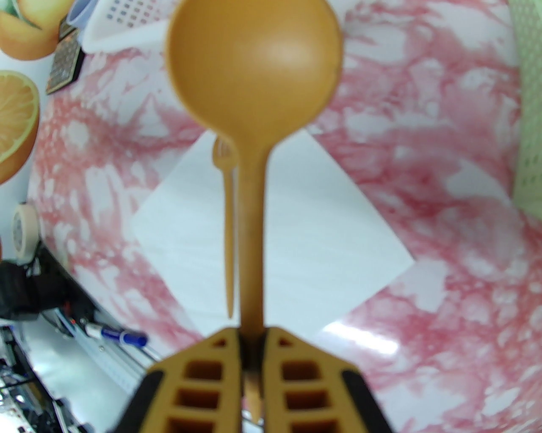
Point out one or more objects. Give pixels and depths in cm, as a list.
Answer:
- spoon (254, 64): 6.2 cm
- fork (228, 237): 24.3 cm

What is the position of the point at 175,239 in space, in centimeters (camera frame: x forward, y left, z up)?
(26.9, 7.7, -3.5)

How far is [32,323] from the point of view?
0.498m

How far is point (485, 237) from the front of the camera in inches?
6.13

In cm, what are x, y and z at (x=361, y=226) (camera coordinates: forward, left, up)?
(19.9, -7.9, -1.6)

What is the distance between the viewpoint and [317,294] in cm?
21.2

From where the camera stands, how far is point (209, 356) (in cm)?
6.9

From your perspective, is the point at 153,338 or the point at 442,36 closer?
the point at 442,36

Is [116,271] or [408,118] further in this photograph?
[116,271]

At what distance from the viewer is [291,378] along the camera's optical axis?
0.070 metres

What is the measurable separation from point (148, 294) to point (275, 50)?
11.62 inches

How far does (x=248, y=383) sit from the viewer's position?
0.085m

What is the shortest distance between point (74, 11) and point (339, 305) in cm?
50.6

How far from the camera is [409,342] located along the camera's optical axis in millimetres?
178

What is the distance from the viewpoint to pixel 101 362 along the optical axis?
34.4 cm

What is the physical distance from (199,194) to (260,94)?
20.2 centimetres

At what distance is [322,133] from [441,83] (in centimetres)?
11.4

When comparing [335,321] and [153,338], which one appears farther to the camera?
[153,338]
